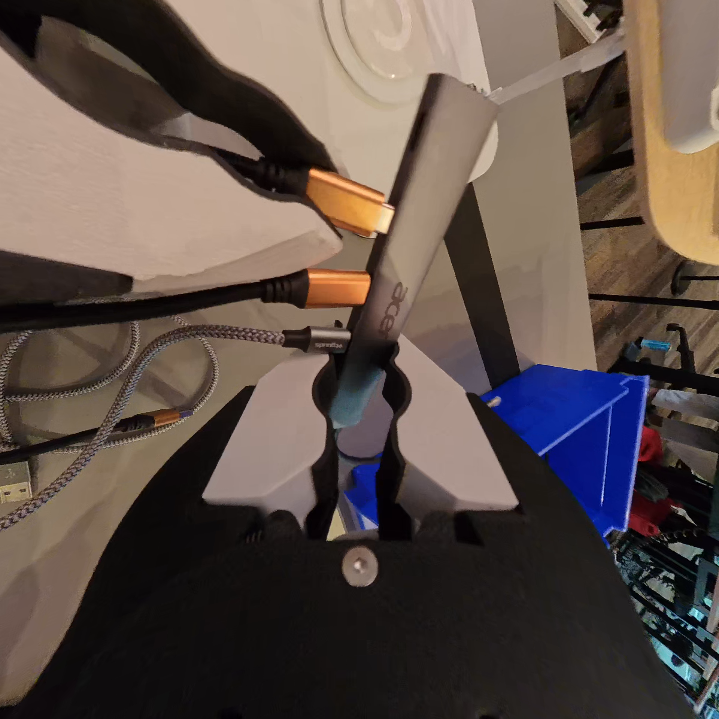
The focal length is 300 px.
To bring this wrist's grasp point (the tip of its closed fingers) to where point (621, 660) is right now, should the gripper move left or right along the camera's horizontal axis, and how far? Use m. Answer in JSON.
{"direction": "right", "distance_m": 0.037}

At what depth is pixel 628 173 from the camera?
158.9 cm

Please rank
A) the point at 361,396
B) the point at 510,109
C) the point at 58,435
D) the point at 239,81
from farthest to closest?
1. the point at 510,109
2. the point at 58,435
3. the point at 361,396
4. the point at 239,81

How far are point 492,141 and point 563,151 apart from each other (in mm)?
104

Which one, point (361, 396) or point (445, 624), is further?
point (361, 396)

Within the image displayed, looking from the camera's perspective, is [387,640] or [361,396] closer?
[387,640]

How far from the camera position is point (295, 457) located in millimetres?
72

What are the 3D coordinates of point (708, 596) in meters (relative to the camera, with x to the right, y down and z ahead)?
(2.714, 1.844, 2.344)

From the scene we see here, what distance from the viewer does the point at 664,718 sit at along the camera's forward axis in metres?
0.039

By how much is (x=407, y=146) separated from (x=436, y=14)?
0.226 metres

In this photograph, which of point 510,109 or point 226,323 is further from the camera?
point 510,109

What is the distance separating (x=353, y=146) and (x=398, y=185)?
0.513ft

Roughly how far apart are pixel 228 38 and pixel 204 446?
0.083 metres

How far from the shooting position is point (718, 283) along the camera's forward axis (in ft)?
8.349

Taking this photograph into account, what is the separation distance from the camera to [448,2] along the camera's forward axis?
213 mm

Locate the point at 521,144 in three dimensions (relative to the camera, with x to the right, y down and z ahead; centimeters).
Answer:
(15.0, -19.8, 27.8)

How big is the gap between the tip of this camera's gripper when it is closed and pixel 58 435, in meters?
0.185

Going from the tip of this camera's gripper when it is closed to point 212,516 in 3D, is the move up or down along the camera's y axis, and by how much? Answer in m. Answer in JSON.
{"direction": "down", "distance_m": 0.046}

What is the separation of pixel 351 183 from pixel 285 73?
0.97 inches

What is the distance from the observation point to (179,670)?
39 mm

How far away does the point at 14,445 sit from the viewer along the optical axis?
166mm

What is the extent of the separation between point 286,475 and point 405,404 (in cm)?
3.9

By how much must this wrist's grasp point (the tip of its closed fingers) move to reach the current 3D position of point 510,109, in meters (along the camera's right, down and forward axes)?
(0.131, -0.203, 0.110)

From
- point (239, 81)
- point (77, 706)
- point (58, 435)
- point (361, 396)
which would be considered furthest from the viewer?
point (58, 435)

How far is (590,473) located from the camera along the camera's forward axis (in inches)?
14.43

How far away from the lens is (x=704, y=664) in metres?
2.983

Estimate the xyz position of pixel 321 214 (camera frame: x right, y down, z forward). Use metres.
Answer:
(-0.010, -0.036, 0.076)
